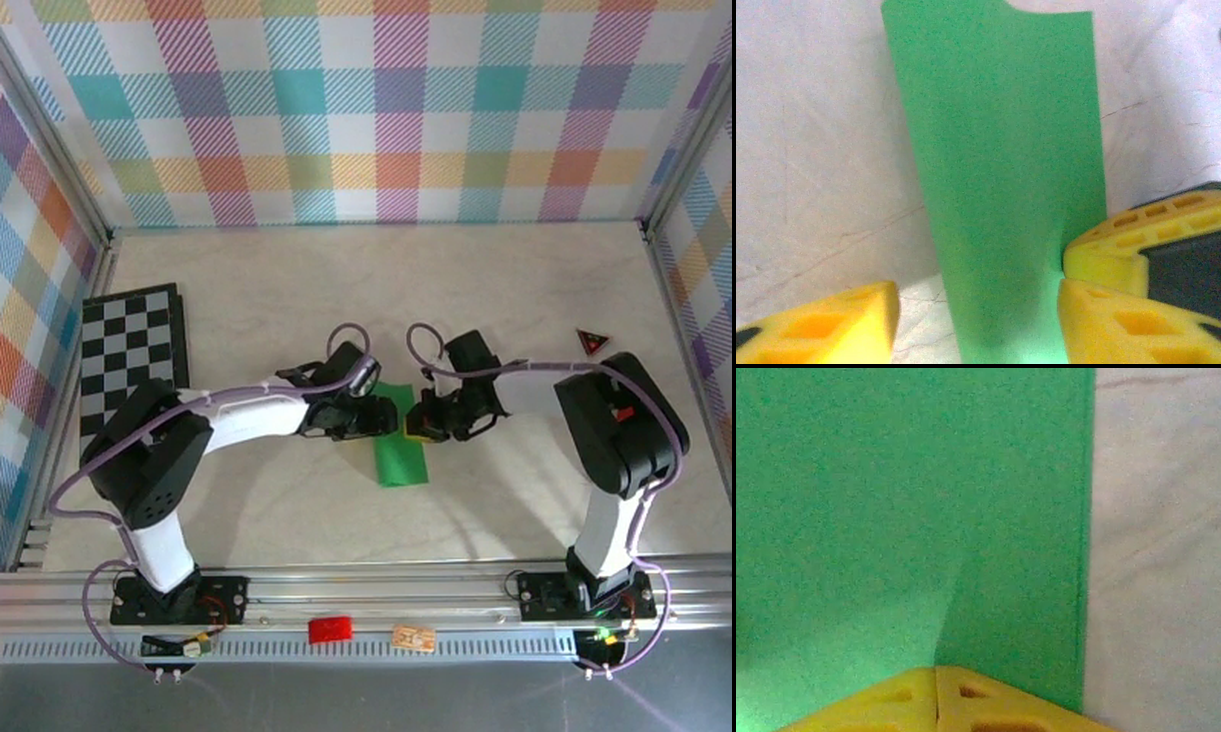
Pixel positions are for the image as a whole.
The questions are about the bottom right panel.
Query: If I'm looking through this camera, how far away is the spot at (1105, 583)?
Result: approximately 0.064 m
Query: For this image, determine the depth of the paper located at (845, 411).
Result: approximately 0.071 m
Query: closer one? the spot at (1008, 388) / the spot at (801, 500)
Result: the spot at (1008, 388)
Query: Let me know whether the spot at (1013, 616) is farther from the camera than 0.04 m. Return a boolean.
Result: true
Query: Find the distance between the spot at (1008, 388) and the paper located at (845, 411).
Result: approximately 0.025 m
